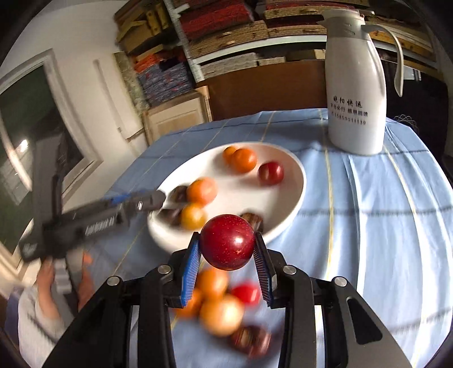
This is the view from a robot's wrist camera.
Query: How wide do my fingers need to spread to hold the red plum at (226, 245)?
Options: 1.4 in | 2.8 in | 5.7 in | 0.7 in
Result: 1.4 in
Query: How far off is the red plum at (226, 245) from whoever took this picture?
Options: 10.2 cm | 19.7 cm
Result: 10.2 cm
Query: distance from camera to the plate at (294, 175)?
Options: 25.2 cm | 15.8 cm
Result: 25.2 cm
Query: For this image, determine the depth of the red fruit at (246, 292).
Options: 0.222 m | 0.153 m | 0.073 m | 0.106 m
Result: 0.153 m
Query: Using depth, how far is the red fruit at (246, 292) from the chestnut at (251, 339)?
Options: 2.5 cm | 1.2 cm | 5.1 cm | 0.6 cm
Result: 5.1 cm
